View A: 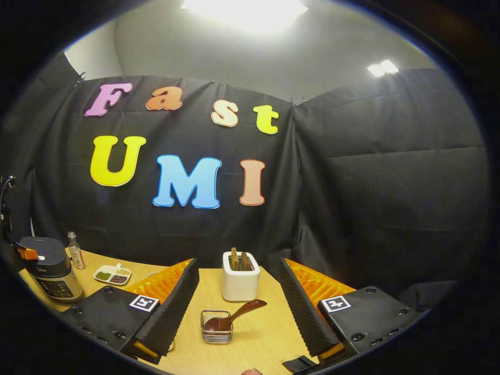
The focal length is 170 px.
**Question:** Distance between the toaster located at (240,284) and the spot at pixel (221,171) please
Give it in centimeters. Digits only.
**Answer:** 71.5

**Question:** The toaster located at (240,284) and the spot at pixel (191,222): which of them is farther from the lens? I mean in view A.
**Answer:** spot at pixel (191,222)

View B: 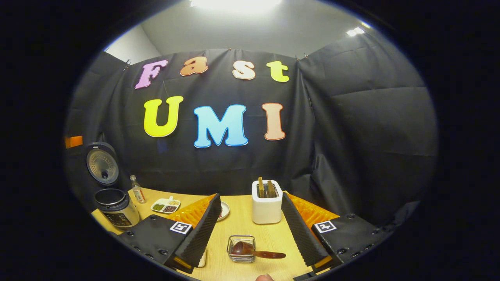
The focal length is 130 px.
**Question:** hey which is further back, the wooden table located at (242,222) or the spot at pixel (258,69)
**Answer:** spot at pixel (258,69)

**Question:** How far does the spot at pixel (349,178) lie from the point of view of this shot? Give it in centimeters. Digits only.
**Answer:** 57.1

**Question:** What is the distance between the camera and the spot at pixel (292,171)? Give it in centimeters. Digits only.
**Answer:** 96.3

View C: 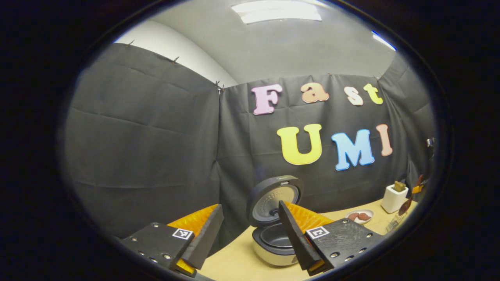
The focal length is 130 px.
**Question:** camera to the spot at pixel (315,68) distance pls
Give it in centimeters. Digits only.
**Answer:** 207.1

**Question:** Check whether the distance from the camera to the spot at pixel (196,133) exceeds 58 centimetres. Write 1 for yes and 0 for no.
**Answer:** 1

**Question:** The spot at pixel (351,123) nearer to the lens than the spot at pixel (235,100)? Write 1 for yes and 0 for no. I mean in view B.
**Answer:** 1

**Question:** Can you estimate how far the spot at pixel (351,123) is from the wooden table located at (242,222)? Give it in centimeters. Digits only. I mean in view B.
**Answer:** 84.1

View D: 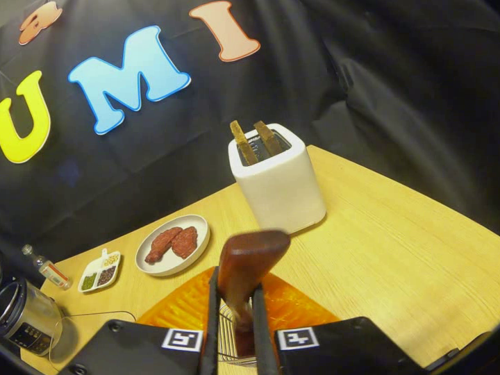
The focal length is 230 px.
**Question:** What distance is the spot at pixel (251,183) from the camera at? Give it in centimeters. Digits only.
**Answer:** 31.4

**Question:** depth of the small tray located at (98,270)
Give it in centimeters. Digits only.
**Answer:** 47.5

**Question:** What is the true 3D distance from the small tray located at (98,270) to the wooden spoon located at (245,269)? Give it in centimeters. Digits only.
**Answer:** 60.7

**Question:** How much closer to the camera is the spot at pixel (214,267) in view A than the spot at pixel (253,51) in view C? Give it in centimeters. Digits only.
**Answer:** 101.7

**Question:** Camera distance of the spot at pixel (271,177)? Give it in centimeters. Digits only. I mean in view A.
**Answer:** 112.6

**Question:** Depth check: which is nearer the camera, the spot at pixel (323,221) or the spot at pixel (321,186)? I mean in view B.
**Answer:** spot at pixel (323,221)

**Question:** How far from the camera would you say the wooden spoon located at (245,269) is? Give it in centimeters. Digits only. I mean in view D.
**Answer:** 9.5

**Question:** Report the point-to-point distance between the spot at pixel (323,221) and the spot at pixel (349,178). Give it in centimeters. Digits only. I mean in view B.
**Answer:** 76.7

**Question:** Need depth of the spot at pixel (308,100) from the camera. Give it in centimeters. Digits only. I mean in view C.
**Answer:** 97.6

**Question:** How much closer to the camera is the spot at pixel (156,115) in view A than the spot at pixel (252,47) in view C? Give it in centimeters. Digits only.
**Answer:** 97.5

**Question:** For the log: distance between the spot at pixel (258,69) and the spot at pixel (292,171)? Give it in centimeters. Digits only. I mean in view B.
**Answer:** 104.8

